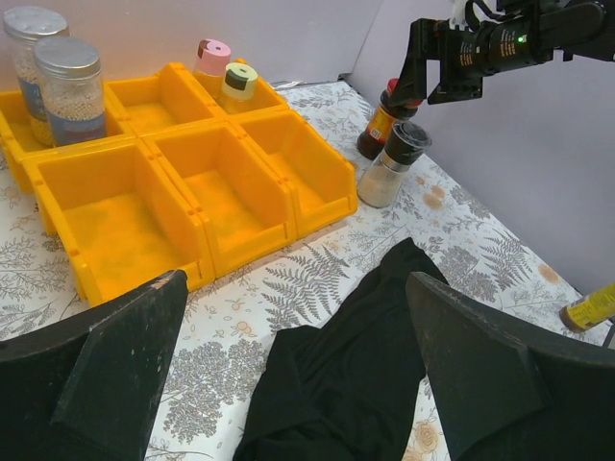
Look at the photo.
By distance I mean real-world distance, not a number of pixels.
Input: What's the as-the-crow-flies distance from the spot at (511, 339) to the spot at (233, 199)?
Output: About 46.7 centimeters
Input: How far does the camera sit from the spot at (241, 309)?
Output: About 42.5 centimeters
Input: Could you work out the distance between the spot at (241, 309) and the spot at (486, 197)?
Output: About 58.3 centimeters
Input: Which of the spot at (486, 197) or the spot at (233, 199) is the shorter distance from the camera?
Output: The spot at (233, 199)
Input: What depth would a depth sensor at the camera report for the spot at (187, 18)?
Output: About 56.5 centimeters
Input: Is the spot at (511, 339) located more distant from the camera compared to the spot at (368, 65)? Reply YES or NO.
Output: NO
